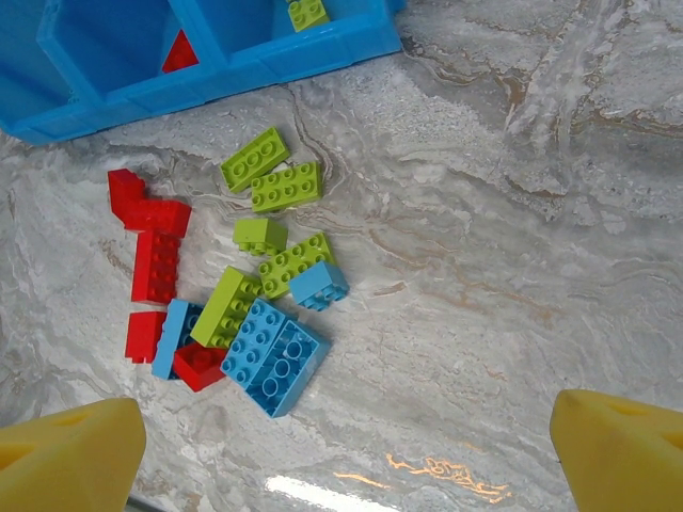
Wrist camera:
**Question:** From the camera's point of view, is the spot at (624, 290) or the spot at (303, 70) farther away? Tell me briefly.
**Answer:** Farther: the spot at (303, 70)

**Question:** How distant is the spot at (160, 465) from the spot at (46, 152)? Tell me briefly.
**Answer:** Somewhere around 42.8 centimeters.

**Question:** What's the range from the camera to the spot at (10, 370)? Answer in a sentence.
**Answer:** It's about 45.7 centimeters away.

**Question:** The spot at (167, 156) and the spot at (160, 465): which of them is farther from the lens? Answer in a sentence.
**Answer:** The spot at (167, 156) is more distant.

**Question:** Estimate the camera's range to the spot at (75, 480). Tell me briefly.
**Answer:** 7.2 centimeters from the camera.

